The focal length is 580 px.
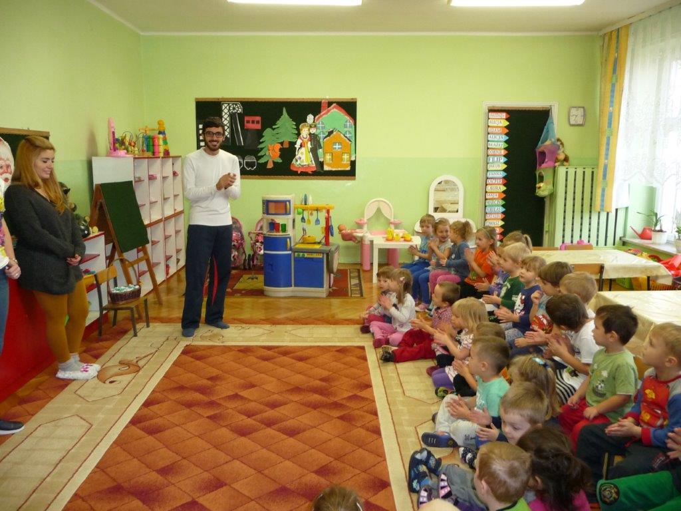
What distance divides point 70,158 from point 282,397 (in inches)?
123

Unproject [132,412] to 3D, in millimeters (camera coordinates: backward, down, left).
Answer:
(-3326, 900, 1193)

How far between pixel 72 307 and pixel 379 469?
2356 millimetres

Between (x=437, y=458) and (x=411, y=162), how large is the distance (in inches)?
201

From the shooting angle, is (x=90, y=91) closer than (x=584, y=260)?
No

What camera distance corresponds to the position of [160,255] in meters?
6.47

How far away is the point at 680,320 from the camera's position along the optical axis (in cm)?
298

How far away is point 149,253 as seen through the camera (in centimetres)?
630

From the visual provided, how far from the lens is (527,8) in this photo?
19.4 feet

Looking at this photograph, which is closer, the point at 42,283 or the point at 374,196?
the point at 42,283

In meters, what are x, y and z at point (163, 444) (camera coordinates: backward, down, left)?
(-2.98, 0.97, 0.90)

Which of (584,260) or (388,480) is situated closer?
(388,480)

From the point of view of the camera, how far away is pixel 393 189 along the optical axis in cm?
745

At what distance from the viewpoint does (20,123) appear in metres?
4.34

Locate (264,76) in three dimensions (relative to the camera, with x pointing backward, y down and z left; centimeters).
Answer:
(-723, -222, 95)

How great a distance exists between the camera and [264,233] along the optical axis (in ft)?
19.4

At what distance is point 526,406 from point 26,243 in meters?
2.99

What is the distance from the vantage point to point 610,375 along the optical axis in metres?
2.53

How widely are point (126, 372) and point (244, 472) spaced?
5.11ft

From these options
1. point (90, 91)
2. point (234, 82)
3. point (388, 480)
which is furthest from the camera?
point (234, 82)

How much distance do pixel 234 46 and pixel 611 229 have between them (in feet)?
16.9

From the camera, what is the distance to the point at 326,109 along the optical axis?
23.9 ft

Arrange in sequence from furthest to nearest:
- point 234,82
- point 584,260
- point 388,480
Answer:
1. point 234,82
2. point 584,260
3. point 388,480
